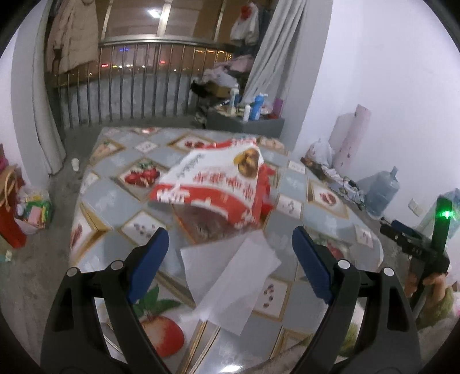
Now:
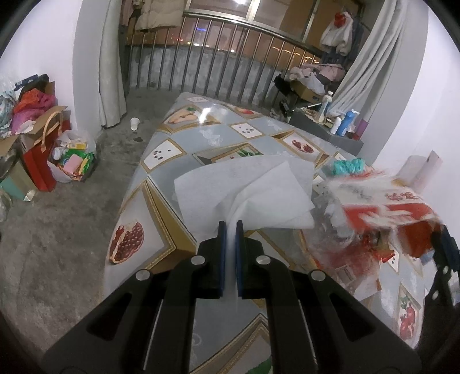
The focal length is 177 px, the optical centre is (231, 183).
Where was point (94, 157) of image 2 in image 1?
[50, 204]
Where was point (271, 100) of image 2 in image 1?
[194, 106]
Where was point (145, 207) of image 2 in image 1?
[82, 214]
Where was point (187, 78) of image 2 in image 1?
[113, 107]
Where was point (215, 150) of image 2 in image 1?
[120, 169]
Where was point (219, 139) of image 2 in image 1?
[124, 161]
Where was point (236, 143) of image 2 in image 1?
[136, 159]
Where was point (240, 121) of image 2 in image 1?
[142, 140]
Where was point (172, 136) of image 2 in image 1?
[93, 168]
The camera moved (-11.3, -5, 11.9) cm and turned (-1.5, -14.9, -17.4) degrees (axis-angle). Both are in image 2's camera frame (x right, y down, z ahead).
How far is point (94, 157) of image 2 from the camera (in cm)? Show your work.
In image 1: (50, 204)
Lens distortion: too large to triangulate
Depth ≈ 72.6 cm
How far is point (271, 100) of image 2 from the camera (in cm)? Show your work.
In image 1: (194, 106)
Lens distortion: too large to triangulate
Depth ≈ 212.2 cm
